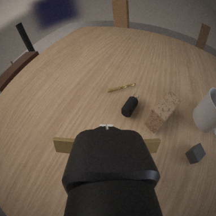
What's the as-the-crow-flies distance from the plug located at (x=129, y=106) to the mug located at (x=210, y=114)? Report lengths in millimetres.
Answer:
209mm
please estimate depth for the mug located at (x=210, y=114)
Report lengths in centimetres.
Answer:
18.3cm
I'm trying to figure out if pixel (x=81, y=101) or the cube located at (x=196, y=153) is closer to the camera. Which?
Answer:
The cube located at (x=196, y=153)
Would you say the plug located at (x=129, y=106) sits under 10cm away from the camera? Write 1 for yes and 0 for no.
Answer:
0
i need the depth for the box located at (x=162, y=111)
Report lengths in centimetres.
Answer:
19.4cm
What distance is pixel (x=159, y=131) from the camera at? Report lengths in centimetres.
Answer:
24.5cm
